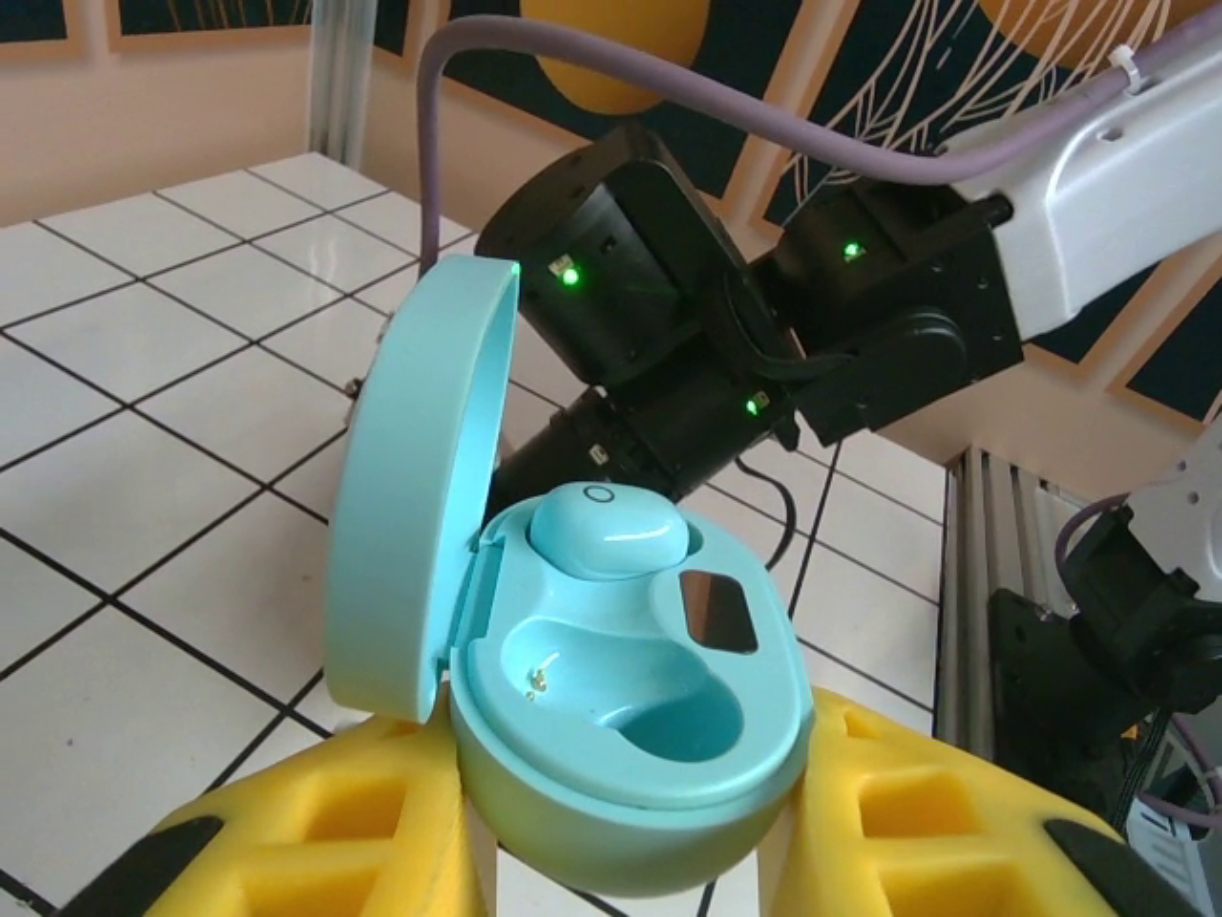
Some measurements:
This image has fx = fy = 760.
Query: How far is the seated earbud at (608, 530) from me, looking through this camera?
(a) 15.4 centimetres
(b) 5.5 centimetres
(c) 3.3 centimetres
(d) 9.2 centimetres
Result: d
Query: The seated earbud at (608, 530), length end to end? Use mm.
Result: 20 millimetres
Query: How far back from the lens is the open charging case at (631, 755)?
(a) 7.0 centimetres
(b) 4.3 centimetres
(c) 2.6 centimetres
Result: a
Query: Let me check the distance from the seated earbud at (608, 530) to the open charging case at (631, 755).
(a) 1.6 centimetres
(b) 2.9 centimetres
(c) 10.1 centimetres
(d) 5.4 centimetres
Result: b
